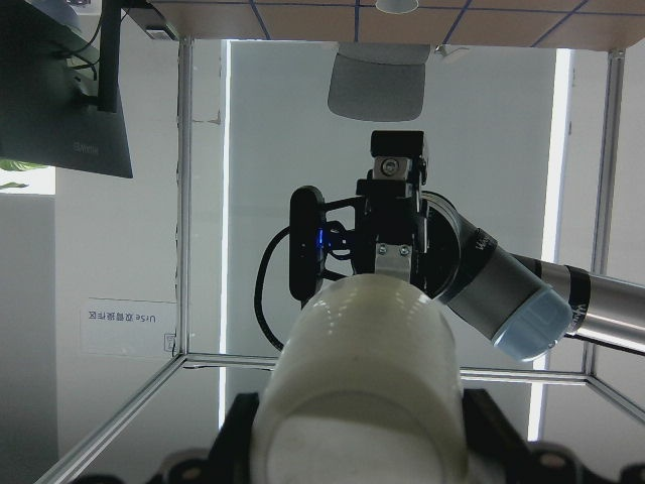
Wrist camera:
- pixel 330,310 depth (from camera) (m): 0.15
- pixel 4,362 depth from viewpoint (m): 2.51
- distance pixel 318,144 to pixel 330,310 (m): 2.24
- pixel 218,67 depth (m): 2.32
